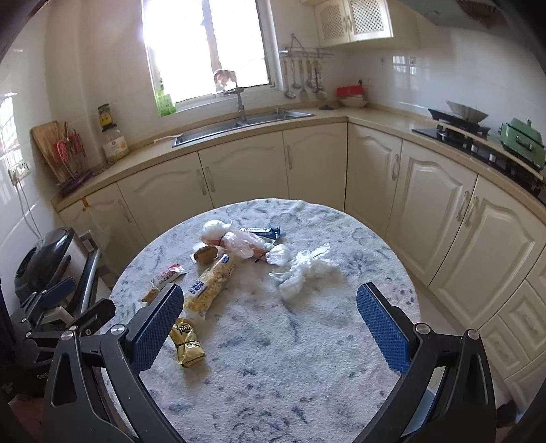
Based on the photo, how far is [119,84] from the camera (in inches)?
33.39

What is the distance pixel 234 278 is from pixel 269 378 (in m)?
0.17

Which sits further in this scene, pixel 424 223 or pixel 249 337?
pixel 424 223

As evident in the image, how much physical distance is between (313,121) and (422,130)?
549 mm

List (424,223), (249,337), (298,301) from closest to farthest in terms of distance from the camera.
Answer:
(249,337) → (298,301) → (424,223)

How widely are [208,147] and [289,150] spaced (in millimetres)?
390

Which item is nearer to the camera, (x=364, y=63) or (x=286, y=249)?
(x=286, y=249)

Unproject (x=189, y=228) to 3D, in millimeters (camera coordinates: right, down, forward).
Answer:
(-177, 12, 455)

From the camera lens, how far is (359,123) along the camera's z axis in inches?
36.24

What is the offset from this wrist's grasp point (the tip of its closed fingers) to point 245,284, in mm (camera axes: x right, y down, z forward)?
(-36, 58, 185)

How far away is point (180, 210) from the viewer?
0.95m

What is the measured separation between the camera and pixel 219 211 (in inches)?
19.50

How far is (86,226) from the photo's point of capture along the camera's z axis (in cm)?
73.9

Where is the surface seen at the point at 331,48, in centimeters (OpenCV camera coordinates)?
(49.2, -136.3, 115.8)

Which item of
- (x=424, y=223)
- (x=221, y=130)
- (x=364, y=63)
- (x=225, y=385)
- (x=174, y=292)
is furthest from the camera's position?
(x=364, y=63)

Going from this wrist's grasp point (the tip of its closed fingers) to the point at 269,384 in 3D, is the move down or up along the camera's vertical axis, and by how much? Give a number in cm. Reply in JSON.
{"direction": "down", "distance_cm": 14.6}

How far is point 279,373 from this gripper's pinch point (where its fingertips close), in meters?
0.15

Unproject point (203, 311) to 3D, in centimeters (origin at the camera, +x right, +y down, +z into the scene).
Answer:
(-8.9, 12.2, 26.6)

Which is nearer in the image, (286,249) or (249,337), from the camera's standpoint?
(249,337)

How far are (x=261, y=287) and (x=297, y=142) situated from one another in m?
0.85

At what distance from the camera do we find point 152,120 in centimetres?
108.0

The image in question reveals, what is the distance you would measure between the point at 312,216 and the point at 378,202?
30.87 inches

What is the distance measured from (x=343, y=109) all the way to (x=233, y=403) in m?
1.51

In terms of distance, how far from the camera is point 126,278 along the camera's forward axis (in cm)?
34.9

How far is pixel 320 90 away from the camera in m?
1.34

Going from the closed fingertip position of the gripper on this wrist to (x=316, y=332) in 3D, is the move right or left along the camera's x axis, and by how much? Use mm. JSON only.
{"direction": "right", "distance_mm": 60}

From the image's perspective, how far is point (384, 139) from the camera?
81.6 centimetres
